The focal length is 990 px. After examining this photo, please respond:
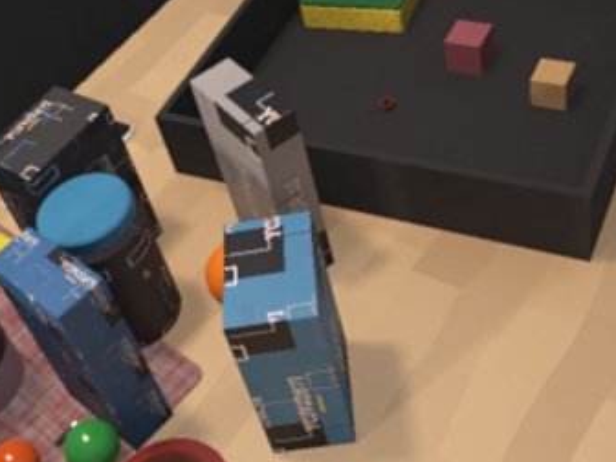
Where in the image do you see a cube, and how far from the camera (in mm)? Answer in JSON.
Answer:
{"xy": [470, 46], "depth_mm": 959}

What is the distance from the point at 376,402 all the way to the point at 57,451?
9.98 inches

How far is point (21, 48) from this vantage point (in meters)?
1.39

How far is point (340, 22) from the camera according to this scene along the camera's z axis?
1.07 meters

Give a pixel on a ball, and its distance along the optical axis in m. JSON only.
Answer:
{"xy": [92, 448], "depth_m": 0.730}

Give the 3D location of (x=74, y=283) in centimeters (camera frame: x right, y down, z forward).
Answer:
(-15.7, 3.5, 65.9)

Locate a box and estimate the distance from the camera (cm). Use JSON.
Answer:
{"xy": [286, 332], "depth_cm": 63.8}

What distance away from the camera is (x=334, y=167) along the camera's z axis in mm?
859

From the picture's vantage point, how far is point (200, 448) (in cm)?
73.2

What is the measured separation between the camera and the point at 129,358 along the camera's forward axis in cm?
71.3

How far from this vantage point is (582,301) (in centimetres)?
78.7

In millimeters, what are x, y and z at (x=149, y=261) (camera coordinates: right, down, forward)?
(-126, 24, 781)

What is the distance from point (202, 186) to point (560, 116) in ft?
1.12

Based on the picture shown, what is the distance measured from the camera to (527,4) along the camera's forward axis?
104.2 centimetres

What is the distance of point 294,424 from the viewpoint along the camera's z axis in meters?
0.72
